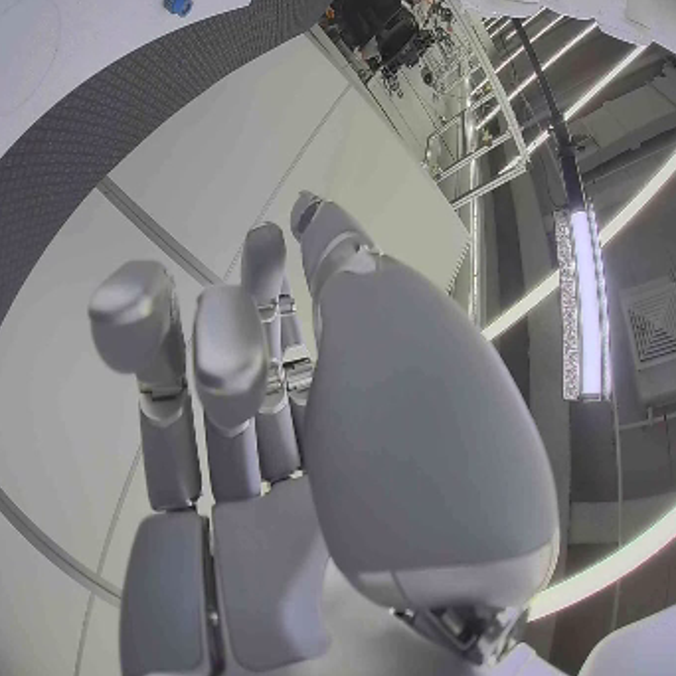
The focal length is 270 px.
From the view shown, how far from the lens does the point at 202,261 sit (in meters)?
0.921

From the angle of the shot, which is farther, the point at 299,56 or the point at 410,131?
the point at 410,131

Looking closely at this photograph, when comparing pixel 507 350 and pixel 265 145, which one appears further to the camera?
pixel 507 350

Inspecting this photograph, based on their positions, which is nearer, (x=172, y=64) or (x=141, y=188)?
(x=172, y=64)

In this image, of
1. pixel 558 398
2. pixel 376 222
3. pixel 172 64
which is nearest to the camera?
pixel 172 64

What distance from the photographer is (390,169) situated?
1214 millimetres

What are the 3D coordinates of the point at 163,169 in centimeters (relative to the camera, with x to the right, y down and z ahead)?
(-66.0, -48.9, 79.4)

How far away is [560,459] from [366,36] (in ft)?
9.295

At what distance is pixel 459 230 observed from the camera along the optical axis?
1490 millimetres

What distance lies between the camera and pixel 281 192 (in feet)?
3.343

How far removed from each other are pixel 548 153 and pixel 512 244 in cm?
99.4

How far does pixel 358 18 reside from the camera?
1.215 m

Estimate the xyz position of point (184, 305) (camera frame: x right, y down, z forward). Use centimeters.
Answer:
(-55.9, -8.7, 88.4)

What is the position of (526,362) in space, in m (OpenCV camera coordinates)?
(1.743, 0.213, 2.111)

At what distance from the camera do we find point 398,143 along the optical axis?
119.4cm

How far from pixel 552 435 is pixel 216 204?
258.8 cm

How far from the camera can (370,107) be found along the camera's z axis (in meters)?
1.076

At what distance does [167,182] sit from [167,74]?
798 mm

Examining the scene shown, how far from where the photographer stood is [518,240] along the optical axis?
7.563ft

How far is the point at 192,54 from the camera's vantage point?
20.7 centimetres

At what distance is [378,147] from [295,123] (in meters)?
0.423

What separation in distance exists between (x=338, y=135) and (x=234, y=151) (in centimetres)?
47.1

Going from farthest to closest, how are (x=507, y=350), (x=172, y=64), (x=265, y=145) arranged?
1. (x=507, y=350)
2. (x=265, y=145)
3. (x=172, y=64)
